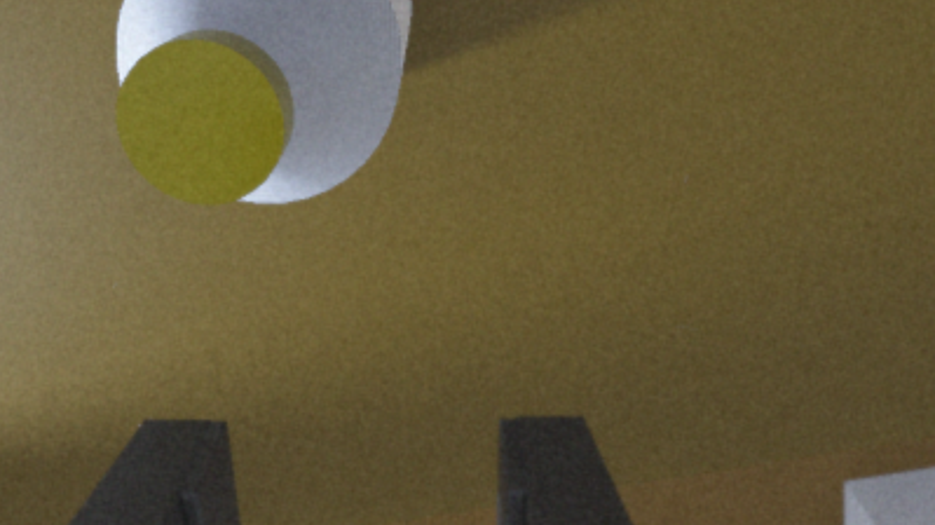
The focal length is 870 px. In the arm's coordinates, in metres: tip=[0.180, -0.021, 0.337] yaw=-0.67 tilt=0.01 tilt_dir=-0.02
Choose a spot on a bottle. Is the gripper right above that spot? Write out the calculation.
Bottle: pixel (228, 90)
Going straight down, the gripper lands at: (409, 96)
Error right in the picture ~ -0.027 m
Error up in the picture ~ 0.040 m
Picture right, in the arm's axes = (cos(yaw), sin(yaw)) = (cos(-0.67), sin(-0.67)) = (0.784, -0.621)
Picture up, in the arm's axes = (-sin(yaw), cos(yaw)) = (0.621, 0.784)
Move = error right * picture right + error up * picture up = -0.027 * (0.784, -0.621) + 0.040 * (0.621, 0.784) = (0.004, 0.048) m
Goal = tip + move = (0.180, -0.021) + (0.004, 0.048) = (0.184, 0.027) m
Length of the move = sqrt(0.004**2 + 0.048**2) = 0.048 m
Lined up (within 0.02 m)? 0.048 >= 0.02, so no
